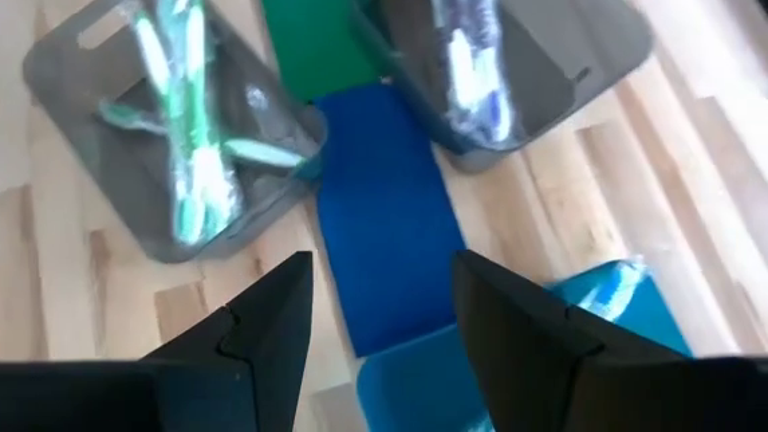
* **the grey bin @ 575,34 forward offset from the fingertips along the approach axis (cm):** 25.3
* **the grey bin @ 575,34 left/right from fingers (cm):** right: 16.2
